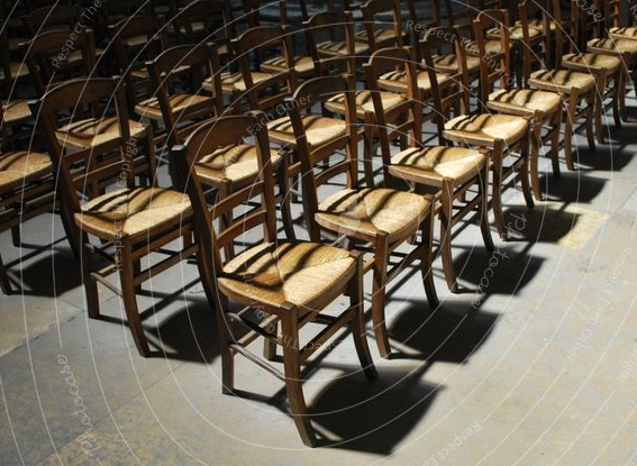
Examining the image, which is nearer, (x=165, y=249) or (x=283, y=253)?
(x=283, y=253)

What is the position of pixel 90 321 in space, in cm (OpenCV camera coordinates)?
(-99, 39, 342)

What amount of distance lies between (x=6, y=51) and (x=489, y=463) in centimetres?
355

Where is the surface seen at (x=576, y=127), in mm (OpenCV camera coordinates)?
(1827, -746, 5484)

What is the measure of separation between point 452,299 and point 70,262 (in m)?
1.92

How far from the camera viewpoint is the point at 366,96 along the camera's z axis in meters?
4.69

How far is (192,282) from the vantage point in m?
3.72

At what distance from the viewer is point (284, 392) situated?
2.92 meters

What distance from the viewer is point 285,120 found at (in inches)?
171

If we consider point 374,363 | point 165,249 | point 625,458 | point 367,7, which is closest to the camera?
point 625,458

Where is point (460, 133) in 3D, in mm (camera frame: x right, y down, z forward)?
(742, -523, 4088)

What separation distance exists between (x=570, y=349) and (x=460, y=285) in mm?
661

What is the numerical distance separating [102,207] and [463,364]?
1.64 meters

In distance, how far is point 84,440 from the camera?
2704mm

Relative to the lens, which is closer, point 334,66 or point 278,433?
point 278,433

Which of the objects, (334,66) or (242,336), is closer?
(242,336)

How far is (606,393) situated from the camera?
2.82 m

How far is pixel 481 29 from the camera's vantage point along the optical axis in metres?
4.68

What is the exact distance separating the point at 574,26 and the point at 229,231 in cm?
416

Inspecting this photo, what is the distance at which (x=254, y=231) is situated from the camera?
4.26m

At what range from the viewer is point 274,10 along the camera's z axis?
733cm

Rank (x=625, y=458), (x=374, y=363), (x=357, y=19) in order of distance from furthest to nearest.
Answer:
(x=357, y=19), (x=374, y=363), (x=625, y=458)

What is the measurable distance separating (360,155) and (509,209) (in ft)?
4.11
